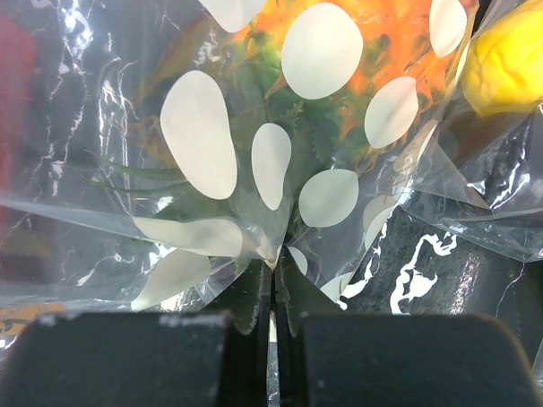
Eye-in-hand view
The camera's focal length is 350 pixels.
Input: how far away is the spot at column 485, row 271 from the camera in this shot
[millimeters] Use a full sentence.
Output: From where the picture was taken, the spot at column 485, row 271 is about 216 mm away.
Input: what depth is the spot at column 356, row 301 at
[millimeters] Use a full sentence.
Output: The spot at column 356, row 301 sits 228 mm from the camera.
Input: Under 400 mm from the camera, the spot at column 536, row 239? Return a boolean.
Output: true
Input: How far does the spot at column 449, row 396 lie from the point of view of this shot? [millimeters] Use a full sentence.
Output: From the viewpoint of this photo, the spot at column 449, row 396 is 29 mm away.
Input: What is the depth value of the spot at column 443, row 241? [millimeters] Use a full sentence.
Output: The estimated depth of the spot at column 443, row 241 from the camera is 219 mm.
Input: At what distance from the camera does the spot at column 490, row 28 appear? [millimeters] Use a full sentence.
Output: The z-distance from the camera to the spot at column 490, row 28 is 171 mm.
Input: How far from the camera would you say the spot at column 508, row 325 is? [millimeters] Use a full sentence.
Output: Measured from the camera, the spot at column 508, row 325 is 215 mm away.
Input: How far would I have to move to get from the spot at column 356, row 301 to the spot at column 490, row 28 in a straight line? [millimeters] Use a full sentence.
Output: distance from the spot at column 356, row 301 to the spot at column 490, row 28 is roughly 170 mm
